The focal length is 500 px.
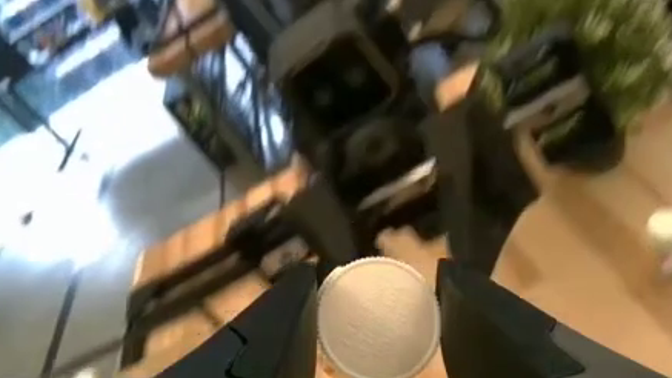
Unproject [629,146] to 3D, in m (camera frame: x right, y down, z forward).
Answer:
(0.313, -0.045, 0.534)

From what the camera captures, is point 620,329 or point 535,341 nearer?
point 535,341

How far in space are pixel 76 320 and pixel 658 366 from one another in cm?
260.7

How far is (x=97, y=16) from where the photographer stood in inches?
139.77

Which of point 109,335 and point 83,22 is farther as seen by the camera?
point 83,22

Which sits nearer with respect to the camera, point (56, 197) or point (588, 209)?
point (588, 209)

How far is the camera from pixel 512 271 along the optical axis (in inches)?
19.40

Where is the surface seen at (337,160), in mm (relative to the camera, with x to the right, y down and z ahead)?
(1, -13, 239)

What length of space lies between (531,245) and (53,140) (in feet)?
14.907

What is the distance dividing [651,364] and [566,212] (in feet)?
0.567

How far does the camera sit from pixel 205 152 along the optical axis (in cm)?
268.5

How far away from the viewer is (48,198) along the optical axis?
149.87 inches

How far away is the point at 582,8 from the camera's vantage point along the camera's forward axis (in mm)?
397

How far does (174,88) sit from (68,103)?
204.6 cm

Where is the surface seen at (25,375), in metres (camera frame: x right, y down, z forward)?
(-1.467, 0.882, 2.287)

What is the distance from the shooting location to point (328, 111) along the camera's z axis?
0.236 metres

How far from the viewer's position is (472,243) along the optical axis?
0.168 m

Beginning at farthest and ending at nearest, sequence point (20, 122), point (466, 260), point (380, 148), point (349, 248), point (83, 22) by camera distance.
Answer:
1. point (20, 122)
2. point (83, 22)
3. point (380, 148)
4. point (349, 248)
5. point (466, 260)

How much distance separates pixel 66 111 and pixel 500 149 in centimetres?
454.9

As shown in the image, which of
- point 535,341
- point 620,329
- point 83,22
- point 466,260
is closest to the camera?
point 535,341

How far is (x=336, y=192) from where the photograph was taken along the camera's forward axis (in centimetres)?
22.9

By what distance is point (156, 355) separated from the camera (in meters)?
0.424

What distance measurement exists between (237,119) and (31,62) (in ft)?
8.075
